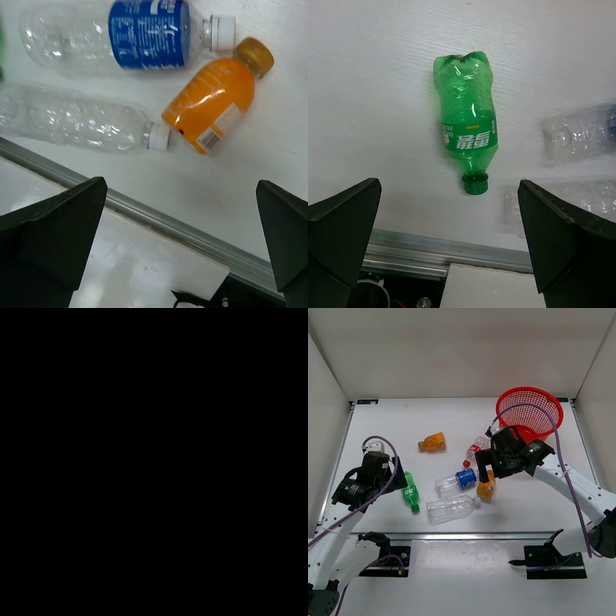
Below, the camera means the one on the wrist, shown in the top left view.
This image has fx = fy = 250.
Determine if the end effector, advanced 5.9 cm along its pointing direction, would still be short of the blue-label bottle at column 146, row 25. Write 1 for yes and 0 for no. 1
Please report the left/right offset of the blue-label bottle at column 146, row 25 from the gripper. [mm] left: 34
